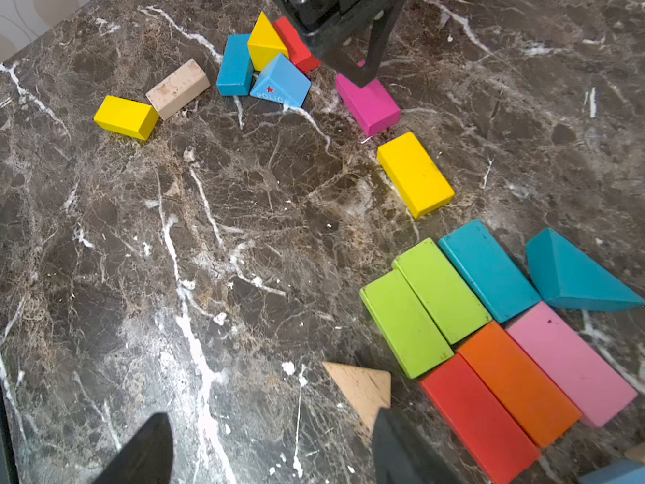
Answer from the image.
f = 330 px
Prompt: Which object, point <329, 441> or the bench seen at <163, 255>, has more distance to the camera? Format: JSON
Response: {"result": "bench seen at <163, 255>"}

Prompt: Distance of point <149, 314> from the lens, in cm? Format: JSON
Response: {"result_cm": 24.9}

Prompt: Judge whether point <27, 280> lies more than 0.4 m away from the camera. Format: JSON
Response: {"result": false}

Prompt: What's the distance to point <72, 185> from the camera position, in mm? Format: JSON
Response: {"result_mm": 295}

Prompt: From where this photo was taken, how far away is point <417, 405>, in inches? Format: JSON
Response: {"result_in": 8.6}

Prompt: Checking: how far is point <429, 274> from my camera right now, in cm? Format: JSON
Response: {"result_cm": 23.1}

